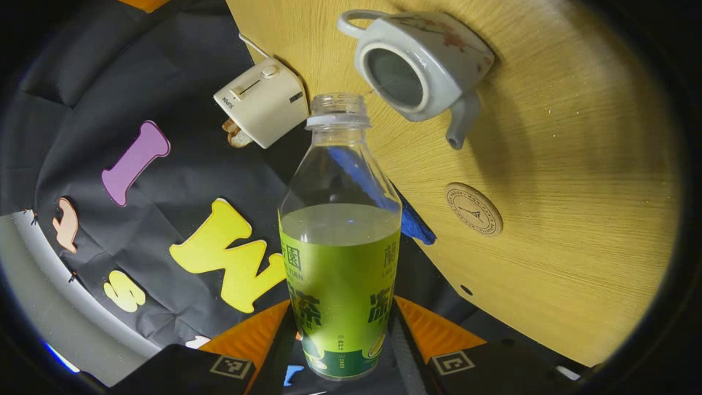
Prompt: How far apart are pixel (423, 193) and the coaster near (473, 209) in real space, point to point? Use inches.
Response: about 4.3 in

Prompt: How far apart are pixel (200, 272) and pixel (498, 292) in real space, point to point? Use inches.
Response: about 31.2 in

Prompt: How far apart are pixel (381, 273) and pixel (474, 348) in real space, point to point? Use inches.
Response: about 2.3 in

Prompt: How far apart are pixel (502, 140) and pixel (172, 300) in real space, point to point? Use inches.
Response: about 36.7 in

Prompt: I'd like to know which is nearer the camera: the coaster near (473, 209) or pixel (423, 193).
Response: the coaster near (473, 209)

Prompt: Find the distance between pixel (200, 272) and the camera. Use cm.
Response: about 54.9 cm

